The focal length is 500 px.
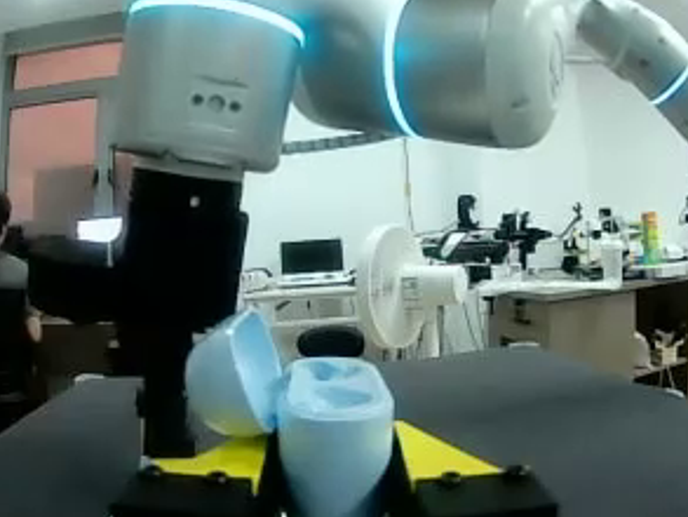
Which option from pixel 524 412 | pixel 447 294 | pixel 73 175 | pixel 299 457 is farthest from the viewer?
pixel 73 175

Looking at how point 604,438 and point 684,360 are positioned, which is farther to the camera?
point 684,360

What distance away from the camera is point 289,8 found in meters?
0.219

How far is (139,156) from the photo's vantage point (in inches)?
8.87

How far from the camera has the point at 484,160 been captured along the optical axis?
2.816 meters

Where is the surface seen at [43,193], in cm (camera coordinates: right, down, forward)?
(-186.3, -38.8, 264.3)

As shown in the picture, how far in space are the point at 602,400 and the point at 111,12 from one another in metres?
3.183

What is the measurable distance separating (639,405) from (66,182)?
3070mm

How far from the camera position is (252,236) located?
8.863 ft

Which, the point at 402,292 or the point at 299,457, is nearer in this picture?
the point at 299,457

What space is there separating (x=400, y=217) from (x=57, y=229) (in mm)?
2062

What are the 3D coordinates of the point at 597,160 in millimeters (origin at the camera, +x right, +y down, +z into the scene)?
(1662, -623, 2887)

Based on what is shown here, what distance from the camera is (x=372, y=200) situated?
2.762 metres

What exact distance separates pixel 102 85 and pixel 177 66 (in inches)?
119.86

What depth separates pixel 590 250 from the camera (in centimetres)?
228.0

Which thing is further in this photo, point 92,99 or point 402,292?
point 92,99

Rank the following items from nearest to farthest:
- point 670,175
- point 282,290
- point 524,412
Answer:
point 524,412 → point 282,290 → point 670,175

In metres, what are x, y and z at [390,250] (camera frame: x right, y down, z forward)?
(0.120, -0.021, 1.257)

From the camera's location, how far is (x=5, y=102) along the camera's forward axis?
102.06 inches

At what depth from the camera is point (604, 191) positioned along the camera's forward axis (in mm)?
2889

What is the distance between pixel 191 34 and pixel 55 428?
427 millimetres

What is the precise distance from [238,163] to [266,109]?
1.15 inches

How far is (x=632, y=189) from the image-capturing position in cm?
291.5
